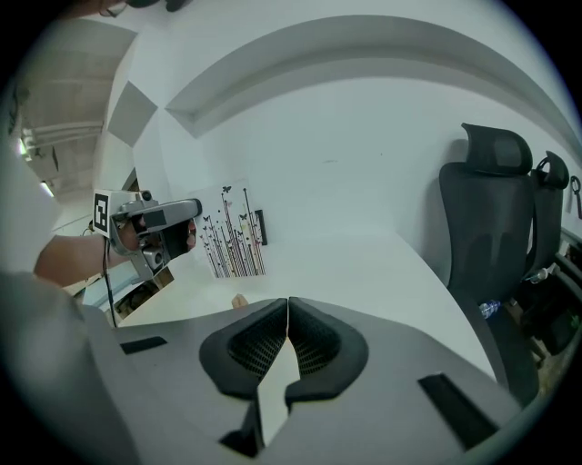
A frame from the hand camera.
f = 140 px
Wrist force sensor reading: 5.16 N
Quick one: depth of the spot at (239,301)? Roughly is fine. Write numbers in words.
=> Twenty-two centimetres.
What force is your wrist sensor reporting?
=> My wrist sensor is reporting a force of 5.16 N.
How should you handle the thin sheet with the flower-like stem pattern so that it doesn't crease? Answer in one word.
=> Gently
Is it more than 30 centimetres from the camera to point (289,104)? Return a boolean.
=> True
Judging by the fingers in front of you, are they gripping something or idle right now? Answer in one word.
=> Idle
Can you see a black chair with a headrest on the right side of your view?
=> Yes, there is a black chair with a headrest on the right.
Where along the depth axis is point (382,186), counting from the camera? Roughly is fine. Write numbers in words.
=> Forty-one centimetres.
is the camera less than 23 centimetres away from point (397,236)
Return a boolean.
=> False
